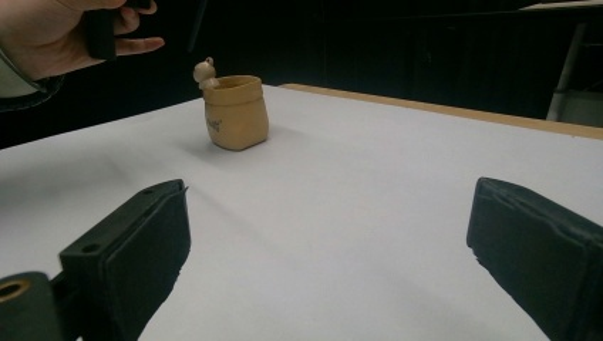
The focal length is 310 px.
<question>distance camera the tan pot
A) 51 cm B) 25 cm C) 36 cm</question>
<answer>C</answer>
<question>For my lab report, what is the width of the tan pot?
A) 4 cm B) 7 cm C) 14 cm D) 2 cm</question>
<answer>B</answer>
